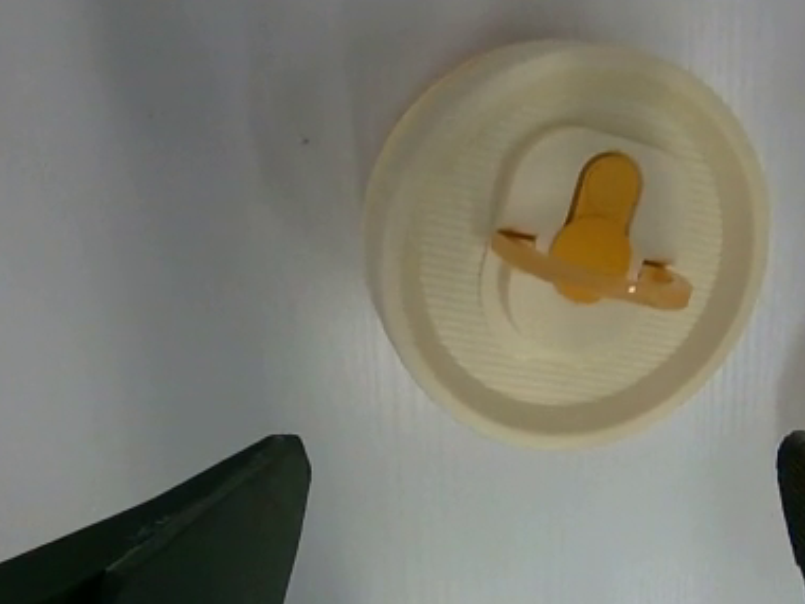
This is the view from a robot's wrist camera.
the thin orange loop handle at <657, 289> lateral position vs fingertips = 3 centimetres right
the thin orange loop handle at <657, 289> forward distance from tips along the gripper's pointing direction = 8 centimetres
